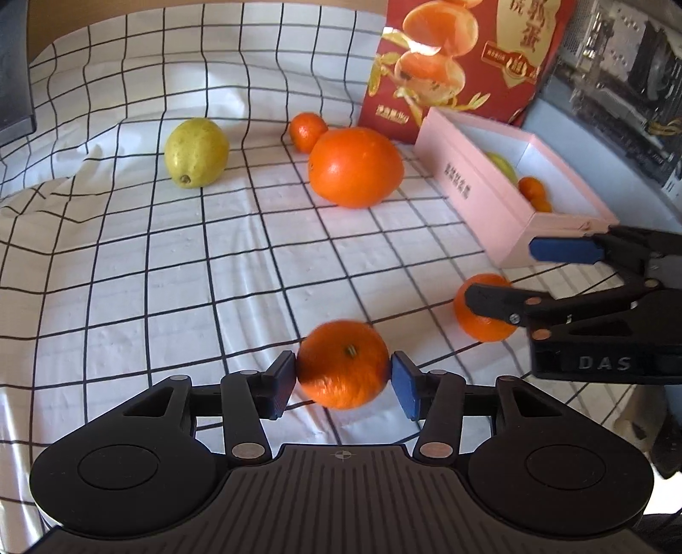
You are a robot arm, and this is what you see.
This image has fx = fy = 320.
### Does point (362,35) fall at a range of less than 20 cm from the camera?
no

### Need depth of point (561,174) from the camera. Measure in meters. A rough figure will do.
0.35

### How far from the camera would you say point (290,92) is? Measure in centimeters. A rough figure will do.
32

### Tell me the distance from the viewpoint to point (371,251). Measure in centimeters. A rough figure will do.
25

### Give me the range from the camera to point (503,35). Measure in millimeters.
261

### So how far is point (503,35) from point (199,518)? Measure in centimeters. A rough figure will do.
46

